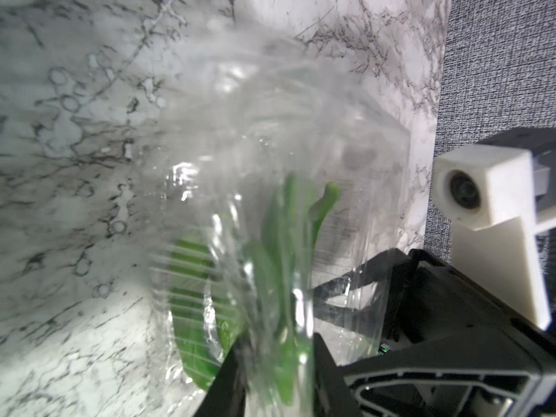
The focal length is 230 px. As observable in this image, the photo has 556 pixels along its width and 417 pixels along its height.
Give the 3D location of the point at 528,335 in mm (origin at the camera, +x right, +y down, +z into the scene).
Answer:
(111, 53, 105)

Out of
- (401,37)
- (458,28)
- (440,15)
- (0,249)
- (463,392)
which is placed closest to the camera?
(0,249)

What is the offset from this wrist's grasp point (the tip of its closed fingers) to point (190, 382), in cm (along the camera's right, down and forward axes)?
(-5.0, 4.5, 4.1)

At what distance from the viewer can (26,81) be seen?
73 mm

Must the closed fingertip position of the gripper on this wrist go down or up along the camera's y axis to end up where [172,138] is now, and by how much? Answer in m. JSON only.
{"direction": "up", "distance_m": 0.082}

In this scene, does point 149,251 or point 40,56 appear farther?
point 149,251

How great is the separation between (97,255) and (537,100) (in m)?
0.600

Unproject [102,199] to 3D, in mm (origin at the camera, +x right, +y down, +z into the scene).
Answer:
(-70, -3, 91)

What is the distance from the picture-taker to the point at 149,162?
103 millimetres

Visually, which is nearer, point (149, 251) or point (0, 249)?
point (0, 249)

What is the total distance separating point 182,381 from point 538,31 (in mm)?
622

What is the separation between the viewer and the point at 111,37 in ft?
0.282

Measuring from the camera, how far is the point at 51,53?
76 mm

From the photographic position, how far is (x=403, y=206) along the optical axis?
35.8 centimetres

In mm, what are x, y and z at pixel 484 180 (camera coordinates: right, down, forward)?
(90, -11, 104)

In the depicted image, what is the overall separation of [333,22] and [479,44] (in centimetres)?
41.6

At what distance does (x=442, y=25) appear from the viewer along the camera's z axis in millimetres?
357

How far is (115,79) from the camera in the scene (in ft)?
0.291

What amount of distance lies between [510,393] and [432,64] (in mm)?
397

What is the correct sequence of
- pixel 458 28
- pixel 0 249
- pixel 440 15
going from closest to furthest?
1. pixel 0 249
2. pixel 440 15
3. pixel 458 28

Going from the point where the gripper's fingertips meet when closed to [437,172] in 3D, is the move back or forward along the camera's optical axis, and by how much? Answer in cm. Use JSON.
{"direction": "forward", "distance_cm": 3.3}

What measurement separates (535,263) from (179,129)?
0.578 feet

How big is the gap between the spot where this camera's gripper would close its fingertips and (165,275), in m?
0.062

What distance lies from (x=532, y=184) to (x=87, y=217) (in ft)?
0.601

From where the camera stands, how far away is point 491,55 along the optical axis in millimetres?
410

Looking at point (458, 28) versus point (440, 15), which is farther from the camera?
point (458, 28)

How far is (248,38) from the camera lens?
127mm
